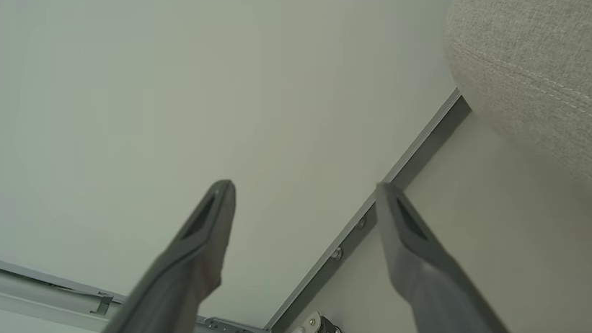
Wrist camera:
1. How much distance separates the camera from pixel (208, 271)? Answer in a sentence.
Looking through the camera, pixel (208, 271) is about 87 millimetres away.
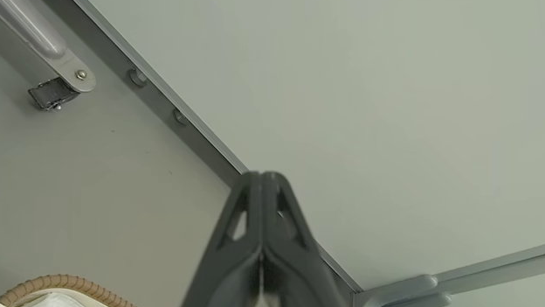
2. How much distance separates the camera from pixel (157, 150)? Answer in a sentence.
Looking through the camera, pixel (157, 150) is about 728 millimetres away.
